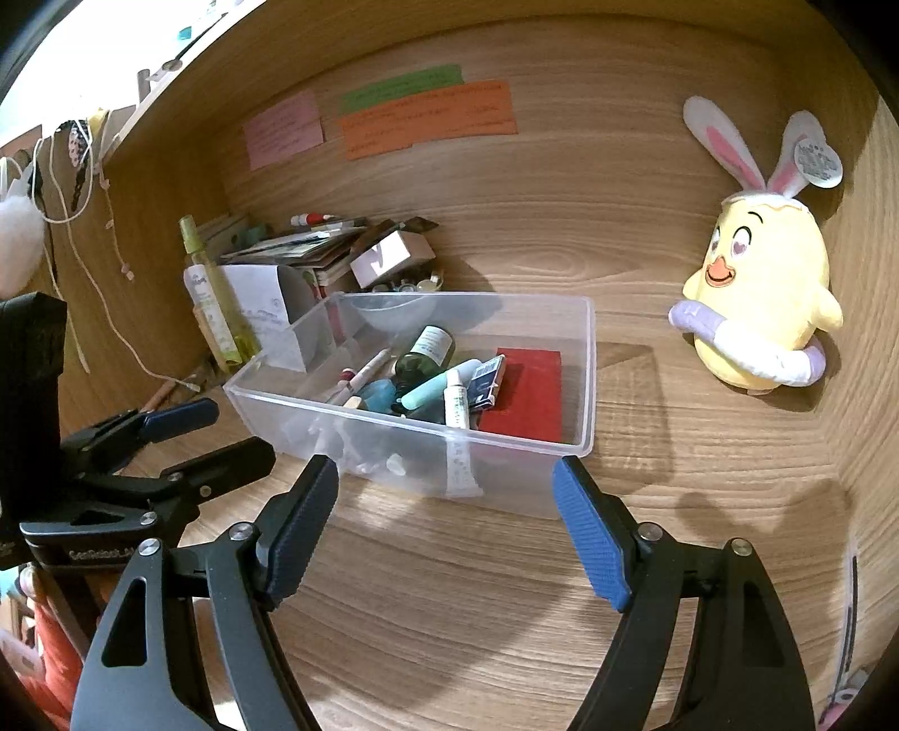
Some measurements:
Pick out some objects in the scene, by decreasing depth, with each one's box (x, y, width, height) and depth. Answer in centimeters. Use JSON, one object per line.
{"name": "red marker", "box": [290, 213, 49, 14], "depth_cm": 41.4}
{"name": "pink sticky note", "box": [243, 89, 81, 81], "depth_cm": 35.1}
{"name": "white box", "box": [351, 231, 84, 57], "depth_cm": 34.6}
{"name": "dark green bottle", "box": [393, 326, 62, 74], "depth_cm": 29.1}
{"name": "orange sticky note", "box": [340, 80, 177, 80], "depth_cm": 28.6}
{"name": "green sticky note", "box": [341, 64, 123, 50], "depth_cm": 27.5}
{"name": "teal tube", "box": [400, 359, 83, 53], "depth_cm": 25.4}
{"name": "red booklet", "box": [478, 348, 84, 94], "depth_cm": 23.5}
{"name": "clear plastic bin", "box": [225, 292, 371, 226], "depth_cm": 21.6}
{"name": "white tube", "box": [444, 368, 39, 130], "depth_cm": 19.7}

